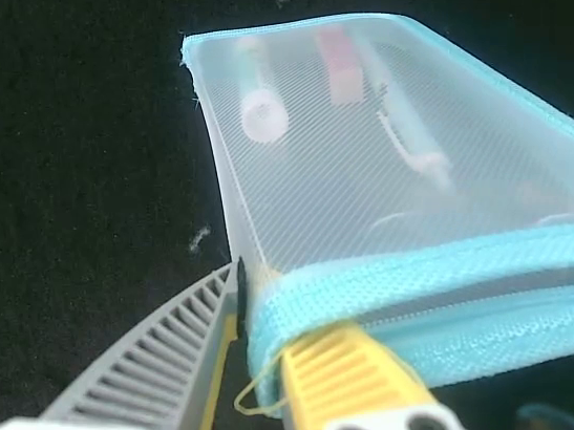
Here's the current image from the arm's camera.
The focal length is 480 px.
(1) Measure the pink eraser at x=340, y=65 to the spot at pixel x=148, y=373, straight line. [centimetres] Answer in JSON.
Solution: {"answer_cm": 20.6}
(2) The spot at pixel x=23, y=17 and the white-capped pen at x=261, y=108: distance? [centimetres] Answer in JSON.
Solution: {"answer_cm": 16.7}
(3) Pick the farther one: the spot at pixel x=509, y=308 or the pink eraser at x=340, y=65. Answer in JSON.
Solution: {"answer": "pink eraser at x=340, y=65"}
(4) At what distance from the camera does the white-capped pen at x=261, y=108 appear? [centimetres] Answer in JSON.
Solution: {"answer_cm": 23.0}
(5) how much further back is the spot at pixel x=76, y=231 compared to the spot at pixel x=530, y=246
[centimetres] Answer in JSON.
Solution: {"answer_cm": 16.2}
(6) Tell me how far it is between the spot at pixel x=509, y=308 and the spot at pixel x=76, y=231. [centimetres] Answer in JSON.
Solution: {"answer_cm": 23.5}
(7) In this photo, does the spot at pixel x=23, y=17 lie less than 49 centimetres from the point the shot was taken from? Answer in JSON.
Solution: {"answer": true}
